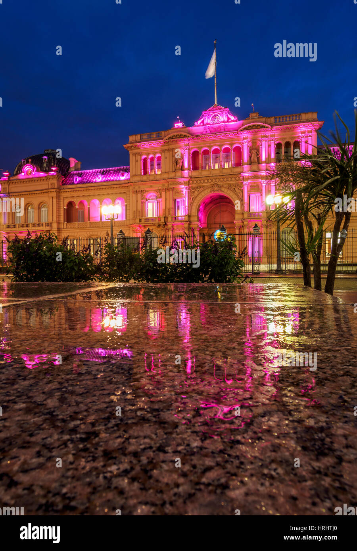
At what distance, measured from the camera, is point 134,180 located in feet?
90.9

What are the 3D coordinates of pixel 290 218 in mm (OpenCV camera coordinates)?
(1730, -882, 4703)

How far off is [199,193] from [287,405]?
2622cm

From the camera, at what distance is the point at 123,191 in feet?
94.9

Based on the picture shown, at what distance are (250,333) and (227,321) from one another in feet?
0.96

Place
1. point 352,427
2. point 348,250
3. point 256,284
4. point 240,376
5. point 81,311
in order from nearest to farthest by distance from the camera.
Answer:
point 352,427 → point 240,376 → point 81,311 → point 256,284 → point 348,250

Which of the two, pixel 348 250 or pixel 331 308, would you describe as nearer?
pixel 331 308

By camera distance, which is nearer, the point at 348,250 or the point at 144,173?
the point at 348,250

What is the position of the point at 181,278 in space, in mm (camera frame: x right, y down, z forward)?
(52, 68, 6148)

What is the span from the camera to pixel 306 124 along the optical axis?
75.8ft

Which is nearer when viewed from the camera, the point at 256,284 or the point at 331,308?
the point at 331,308

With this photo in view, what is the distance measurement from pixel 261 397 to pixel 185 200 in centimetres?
2628

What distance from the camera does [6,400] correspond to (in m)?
0.66

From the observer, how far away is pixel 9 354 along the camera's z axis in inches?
40.2

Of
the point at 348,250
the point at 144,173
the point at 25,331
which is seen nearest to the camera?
the point at 25,331

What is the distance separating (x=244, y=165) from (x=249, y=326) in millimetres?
25314

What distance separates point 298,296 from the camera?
2.78 meters

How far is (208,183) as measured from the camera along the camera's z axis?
25562 mm

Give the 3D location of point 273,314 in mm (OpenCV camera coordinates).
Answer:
(558, 231, 1790)

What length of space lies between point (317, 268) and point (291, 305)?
9.43 ft

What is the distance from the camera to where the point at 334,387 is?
0.72 metres

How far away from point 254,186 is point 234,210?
10.0 feet

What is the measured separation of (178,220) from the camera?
25844 mm
